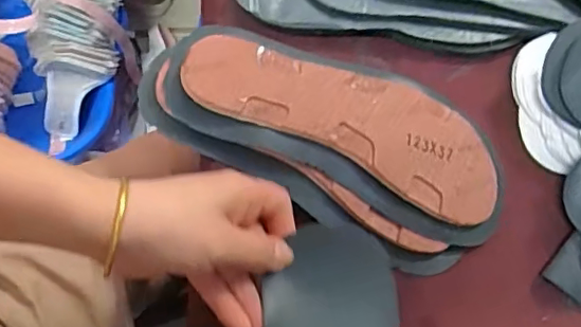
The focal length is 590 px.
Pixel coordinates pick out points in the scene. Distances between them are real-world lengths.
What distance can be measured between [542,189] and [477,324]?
114mm

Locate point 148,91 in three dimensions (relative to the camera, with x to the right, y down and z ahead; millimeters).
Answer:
(-101, -51, 421)

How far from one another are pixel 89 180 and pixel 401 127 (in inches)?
8.14

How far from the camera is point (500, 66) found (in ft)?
1.514

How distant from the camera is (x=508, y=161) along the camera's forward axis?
0.436m

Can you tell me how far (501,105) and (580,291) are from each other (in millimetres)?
147

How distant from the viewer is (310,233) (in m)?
0.375

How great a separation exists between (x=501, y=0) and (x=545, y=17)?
3.7 cm

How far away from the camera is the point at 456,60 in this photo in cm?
45.6

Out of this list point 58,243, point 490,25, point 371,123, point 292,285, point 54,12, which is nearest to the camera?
point 58,243

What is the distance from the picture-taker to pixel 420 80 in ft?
1.474

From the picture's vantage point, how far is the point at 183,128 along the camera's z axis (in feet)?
1.358

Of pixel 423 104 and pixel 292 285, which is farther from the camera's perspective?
pixel 423 104

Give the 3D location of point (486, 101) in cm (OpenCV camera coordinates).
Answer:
(15.1, -4.8, 45.4)

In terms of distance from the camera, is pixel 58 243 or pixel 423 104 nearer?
pixel 58 243

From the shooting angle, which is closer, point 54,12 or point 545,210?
point 545,210

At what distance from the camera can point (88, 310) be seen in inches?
18.43

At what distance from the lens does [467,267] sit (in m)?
0.404

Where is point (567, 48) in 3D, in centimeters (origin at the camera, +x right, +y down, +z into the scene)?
(19.4, -8.1, 41.3)

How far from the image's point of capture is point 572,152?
428mm

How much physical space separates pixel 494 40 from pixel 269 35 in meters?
0.174

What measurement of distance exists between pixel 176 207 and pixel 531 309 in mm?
252

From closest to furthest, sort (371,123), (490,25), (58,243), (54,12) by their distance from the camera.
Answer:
(58,243) → (371,123) → (490,25) → (54,12)
